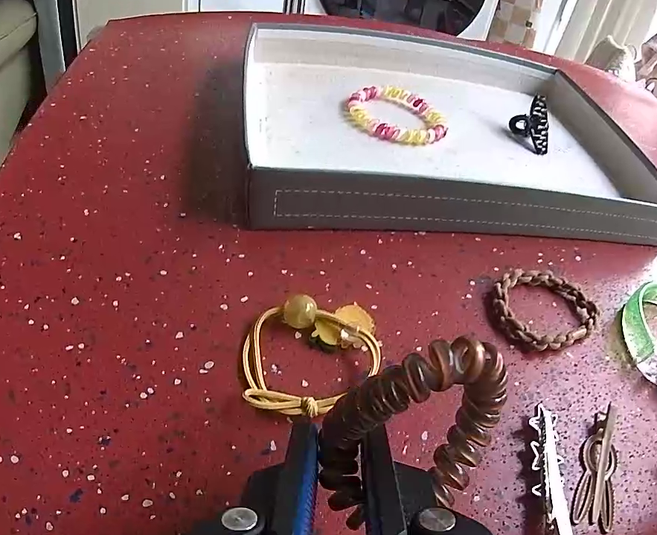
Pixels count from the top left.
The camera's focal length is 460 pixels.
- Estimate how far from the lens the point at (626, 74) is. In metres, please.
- 0.781m.
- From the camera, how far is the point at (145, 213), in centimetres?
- 22.1cm.
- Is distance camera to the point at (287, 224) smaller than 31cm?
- Yes.
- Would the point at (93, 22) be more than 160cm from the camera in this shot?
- No.
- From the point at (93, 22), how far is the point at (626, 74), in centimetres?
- 116.7cm.
